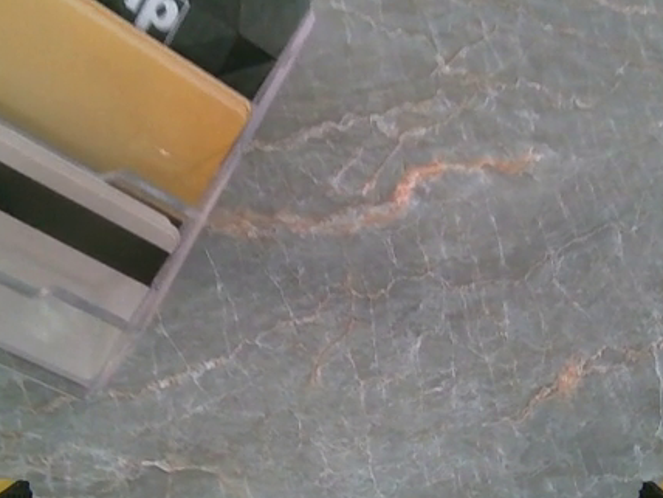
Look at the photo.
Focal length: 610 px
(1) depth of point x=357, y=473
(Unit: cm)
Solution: 21.5 cm
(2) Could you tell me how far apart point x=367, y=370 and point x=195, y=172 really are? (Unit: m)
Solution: 0.103 m
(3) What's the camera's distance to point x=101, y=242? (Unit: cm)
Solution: 15.7 cm
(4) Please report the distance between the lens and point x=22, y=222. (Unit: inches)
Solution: 6.0 in
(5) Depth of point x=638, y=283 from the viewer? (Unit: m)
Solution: 0.305 m
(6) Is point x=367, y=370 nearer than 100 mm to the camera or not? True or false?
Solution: false
